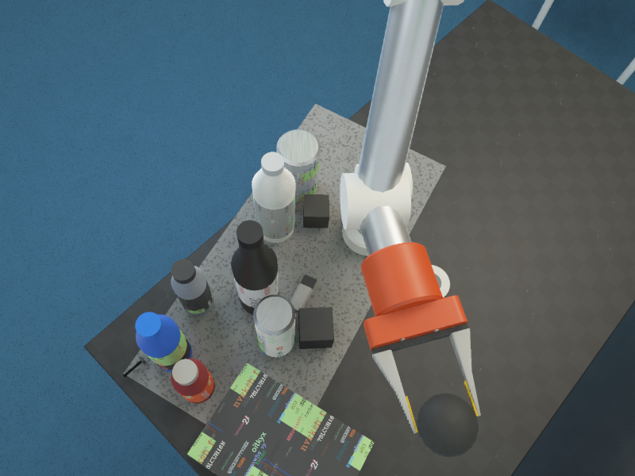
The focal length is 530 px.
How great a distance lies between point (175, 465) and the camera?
4.756 ft

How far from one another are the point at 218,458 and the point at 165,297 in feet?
0.824

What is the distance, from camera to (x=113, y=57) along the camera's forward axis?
2.032 metres

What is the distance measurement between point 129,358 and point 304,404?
0.860 feet

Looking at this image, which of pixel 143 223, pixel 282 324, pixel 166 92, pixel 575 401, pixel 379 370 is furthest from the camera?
pixel 166 92

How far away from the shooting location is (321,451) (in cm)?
69.9

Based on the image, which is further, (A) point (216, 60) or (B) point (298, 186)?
(A) point (216, 60)

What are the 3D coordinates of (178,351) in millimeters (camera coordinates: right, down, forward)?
(-183, 149, 702)

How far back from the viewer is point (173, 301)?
809 millimetres

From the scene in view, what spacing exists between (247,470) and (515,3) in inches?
88.17

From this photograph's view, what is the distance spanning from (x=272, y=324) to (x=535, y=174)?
56.1 centimetres

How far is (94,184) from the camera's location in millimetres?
1799

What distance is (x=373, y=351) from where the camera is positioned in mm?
530

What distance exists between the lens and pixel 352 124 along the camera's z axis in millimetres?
963

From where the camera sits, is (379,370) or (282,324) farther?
(379,370)

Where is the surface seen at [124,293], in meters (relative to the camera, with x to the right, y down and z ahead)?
(-0.594, 0.172, 1.644)

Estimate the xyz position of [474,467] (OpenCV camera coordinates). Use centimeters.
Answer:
(21.4, 31.4, 73.1)

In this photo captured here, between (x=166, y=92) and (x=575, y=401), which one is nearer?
(x=575, y=401)

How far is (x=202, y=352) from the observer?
778mm

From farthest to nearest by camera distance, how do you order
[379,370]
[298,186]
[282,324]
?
[298,186]
[379,370]
[282,324]

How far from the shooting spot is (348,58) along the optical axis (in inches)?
82.25

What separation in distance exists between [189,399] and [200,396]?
0.78 inches

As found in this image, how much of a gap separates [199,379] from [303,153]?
34.8 cm
